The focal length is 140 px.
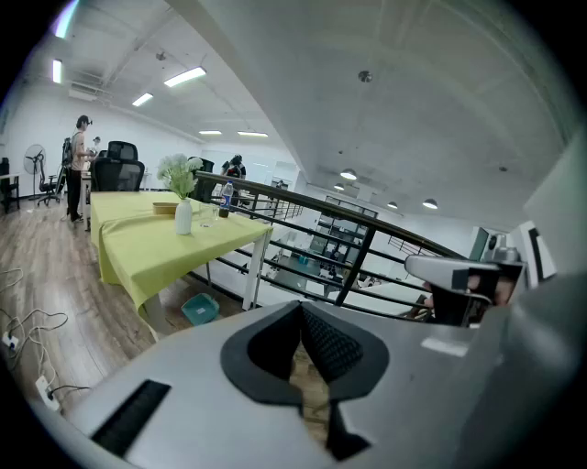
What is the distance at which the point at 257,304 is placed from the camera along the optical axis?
1.072m

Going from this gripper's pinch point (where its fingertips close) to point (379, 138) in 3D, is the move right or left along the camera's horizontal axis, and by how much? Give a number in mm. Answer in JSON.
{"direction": "right", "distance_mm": 2267}

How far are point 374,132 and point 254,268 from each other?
4213 millimetres

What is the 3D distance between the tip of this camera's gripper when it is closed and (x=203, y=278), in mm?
1439

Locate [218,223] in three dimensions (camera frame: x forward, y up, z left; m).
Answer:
(0.663, 0.050, 0.401)

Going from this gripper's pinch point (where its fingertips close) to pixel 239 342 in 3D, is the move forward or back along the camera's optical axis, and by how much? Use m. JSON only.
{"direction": "back", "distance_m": 0.051}

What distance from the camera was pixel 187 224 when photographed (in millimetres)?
428

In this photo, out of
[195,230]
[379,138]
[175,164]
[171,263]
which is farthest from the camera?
[379,138]

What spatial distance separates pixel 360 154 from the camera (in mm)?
3900

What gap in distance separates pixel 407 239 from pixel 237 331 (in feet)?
3.959

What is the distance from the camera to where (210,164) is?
4.308 ft

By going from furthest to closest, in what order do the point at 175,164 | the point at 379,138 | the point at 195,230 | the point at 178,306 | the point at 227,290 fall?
the point at 379,138
the point at 227,290
the point at 178,306
the point at 195,230
the point at 175,164

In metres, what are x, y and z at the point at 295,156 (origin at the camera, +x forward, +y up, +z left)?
(3.536, 2.144, 0.010)

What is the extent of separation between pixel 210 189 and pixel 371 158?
4759mm

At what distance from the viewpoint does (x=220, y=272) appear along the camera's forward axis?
126.4cm

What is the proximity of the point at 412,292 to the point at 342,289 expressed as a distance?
9.337ft

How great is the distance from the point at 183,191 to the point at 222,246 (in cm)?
24.5

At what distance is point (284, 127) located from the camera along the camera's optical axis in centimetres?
219.1

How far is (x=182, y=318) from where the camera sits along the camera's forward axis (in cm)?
74.6

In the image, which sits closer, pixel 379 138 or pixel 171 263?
pixel 171 263

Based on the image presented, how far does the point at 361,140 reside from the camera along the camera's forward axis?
3319mm

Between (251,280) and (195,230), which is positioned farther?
(251,280)

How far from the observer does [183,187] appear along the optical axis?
393 mm

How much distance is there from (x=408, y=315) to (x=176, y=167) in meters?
4.360

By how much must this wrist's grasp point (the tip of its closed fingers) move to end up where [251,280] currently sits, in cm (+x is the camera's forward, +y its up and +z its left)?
(86.4, -29.9, 33.8)

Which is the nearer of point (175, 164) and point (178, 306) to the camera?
point (175, 164)

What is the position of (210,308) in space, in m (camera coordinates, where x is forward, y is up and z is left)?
(0.914, -0.592, 0.675)
